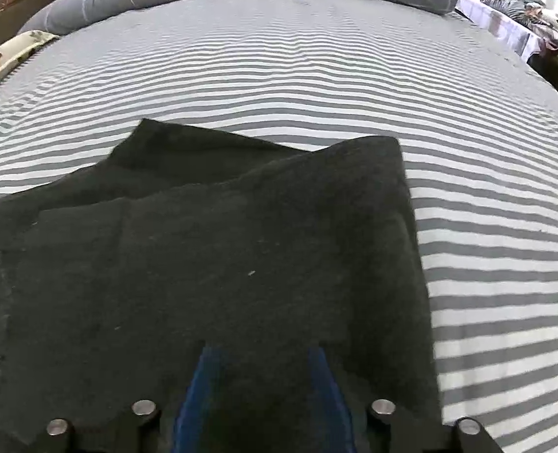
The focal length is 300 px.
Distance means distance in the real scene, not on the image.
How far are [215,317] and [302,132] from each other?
0.156 m

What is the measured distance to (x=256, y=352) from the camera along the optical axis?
0.120 meters

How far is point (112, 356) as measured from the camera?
0.120m

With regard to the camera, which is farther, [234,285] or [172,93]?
[172,93]

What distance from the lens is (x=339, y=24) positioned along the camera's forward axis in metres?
0.433

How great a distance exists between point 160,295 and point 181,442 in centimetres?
9.2

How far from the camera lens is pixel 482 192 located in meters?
0.198

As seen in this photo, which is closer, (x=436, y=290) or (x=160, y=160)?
(x=436, y=290)

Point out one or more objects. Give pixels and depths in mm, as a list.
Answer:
- grey-and-white striped sheet (508,244): 171 mm

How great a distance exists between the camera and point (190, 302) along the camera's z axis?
13.6 cm

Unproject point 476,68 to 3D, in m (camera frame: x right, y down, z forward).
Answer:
(0.335, -0.284, 0.382)

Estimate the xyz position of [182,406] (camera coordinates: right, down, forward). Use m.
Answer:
(-0.026, 0.047, 0.067)

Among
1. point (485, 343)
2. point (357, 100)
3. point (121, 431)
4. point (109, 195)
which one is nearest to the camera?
point (121, 431)

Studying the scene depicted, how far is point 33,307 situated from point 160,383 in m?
0.100

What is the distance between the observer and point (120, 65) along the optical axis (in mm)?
350

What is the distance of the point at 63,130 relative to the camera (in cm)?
25.8

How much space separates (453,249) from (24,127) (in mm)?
488

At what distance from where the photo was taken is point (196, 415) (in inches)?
2.69
